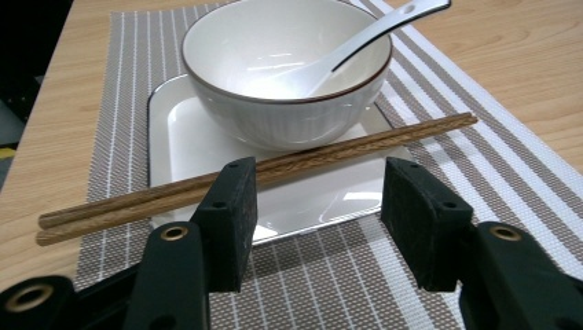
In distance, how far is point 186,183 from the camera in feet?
0.515

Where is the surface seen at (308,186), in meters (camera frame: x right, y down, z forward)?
(0.010, 0.013, 0.185)

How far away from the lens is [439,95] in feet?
0.795

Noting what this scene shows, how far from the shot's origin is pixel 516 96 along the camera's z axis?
0.791 ft

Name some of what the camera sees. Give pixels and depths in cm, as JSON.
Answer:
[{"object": "square white plate", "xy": [186, 145], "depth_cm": 20.6}, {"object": "white spoon", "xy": [371, 33], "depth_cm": 16.8}, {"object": "grey-and-white striped placemat", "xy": [330, 289], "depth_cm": 15.0}, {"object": "white bowl", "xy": [281, 76], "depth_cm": 20.9}]

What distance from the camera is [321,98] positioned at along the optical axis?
13.2cm

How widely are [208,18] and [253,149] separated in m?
0.085

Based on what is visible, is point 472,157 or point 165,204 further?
point 472,157

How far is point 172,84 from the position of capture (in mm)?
225

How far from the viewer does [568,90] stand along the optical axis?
0.245 metres

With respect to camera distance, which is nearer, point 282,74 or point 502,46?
point 282,74

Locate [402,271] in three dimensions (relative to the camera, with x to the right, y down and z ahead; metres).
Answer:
(0.058, 0.055, 0.155)

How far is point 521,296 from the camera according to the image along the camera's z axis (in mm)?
49

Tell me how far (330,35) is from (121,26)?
24.2 cm

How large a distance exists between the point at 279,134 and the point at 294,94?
55mm

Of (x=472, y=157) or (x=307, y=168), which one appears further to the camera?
(x=472, y=157)

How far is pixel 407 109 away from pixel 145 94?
212 millimetres

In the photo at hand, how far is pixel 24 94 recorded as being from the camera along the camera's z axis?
38.97 inches
